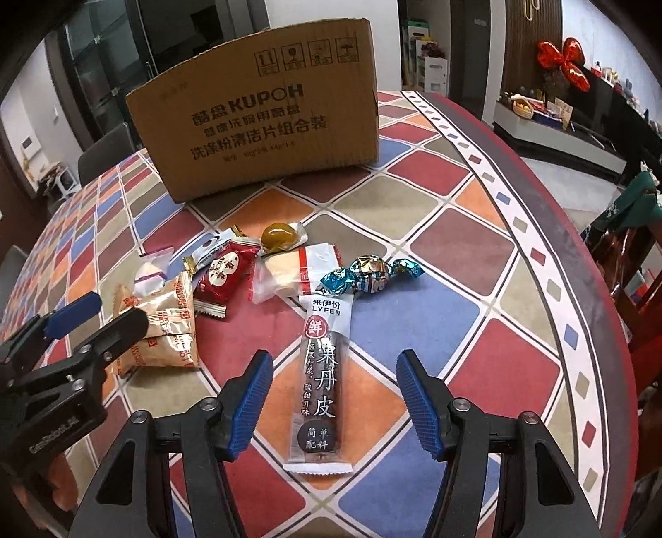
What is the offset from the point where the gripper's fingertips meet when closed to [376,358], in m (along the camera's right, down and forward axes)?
(0.022, 0.004, 0.005)

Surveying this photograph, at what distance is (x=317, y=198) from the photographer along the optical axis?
0.216m

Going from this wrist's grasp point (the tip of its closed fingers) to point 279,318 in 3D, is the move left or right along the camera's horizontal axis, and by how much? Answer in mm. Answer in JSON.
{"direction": "left", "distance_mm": 35}

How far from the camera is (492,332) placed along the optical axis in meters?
0.131

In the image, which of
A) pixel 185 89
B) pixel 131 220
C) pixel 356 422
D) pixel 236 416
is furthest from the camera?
pixel 131 220

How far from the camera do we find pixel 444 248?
17.0 cm

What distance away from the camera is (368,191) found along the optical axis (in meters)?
0.215

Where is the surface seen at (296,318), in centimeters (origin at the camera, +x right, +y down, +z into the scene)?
(-2.3, 2.1, 15.4)

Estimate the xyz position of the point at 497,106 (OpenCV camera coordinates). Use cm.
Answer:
(138.2, -152.1, 144.3)

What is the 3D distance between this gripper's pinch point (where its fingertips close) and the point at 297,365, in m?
0.025

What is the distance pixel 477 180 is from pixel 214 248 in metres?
0.253

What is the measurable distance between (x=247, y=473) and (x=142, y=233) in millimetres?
278

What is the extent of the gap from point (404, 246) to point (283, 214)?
4.14 inches

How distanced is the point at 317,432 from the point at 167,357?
10.2 centimetres

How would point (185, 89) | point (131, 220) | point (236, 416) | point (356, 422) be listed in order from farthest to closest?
point (131, 220), point (185, 89), point (356, 422), point (236, 416)

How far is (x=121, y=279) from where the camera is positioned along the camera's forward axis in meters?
0.198

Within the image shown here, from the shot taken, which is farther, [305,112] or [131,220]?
[131,220]

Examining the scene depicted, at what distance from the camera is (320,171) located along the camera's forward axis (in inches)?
9.55

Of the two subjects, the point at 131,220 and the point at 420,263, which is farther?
the point at 131,220

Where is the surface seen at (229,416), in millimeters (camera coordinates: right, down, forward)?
(-35, 43, 71)

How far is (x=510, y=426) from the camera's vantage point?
0.206 feet

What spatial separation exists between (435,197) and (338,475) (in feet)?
0.714

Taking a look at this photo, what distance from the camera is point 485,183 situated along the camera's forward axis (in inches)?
8.28

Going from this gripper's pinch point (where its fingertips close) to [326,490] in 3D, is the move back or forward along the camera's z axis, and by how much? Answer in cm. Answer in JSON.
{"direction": "back", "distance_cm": 3.3}

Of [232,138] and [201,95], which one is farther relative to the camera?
[232,138]

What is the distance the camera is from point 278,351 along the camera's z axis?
0.143 m

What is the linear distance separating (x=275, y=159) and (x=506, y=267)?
0.716 feet
